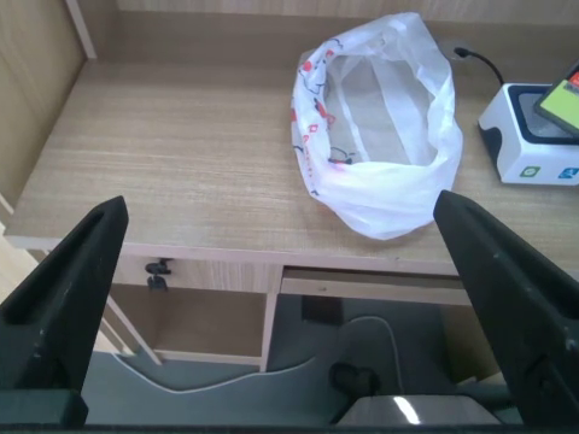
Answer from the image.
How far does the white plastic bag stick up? 9.3cm
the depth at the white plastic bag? 52.9cm
